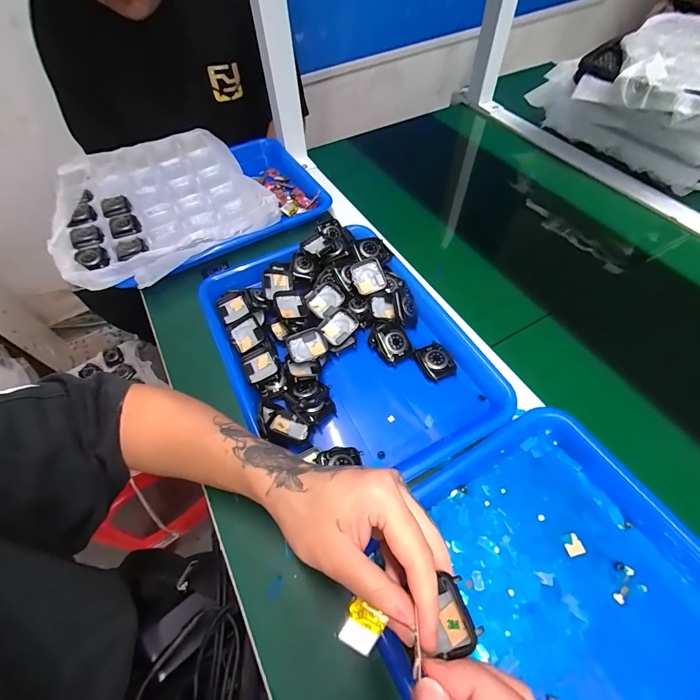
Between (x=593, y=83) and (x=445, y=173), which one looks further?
(x=445, y=173)

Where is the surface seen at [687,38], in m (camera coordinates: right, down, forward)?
(0.508, -0.468, 0.521)

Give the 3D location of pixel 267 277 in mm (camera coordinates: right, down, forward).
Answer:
(-102, -90, 429)

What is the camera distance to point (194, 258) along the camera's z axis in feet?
1.514

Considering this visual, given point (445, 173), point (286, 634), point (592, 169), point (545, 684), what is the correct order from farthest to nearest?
point (445, 173) > point (592, 169) > point (286, 634) > point (545, 684)

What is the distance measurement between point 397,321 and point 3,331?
49.14 inches

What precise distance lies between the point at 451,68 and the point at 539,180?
2.911 ft

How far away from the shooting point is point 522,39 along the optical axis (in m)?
1.414

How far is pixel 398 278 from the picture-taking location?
1.401 ft

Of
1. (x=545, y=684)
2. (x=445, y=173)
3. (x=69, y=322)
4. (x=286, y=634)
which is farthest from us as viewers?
(x=69, y=322)

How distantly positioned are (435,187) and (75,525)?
931 millimetres

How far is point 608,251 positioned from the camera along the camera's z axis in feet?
2.094

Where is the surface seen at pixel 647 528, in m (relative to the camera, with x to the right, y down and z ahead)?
(0.252, 0.151, 0.293)

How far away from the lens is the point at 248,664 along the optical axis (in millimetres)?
334

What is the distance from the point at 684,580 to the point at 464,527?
0.559 feet

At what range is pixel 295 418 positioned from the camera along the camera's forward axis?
35.7cm

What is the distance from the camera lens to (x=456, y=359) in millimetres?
389

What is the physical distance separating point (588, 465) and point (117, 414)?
0.430 meters

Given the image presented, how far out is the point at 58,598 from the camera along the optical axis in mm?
244

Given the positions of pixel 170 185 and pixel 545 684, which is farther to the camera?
pixel 170 185

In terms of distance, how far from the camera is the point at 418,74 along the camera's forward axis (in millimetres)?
1231

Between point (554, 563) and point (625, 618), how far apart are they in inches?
2.19

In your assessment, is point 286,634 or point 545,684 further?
point 286,634
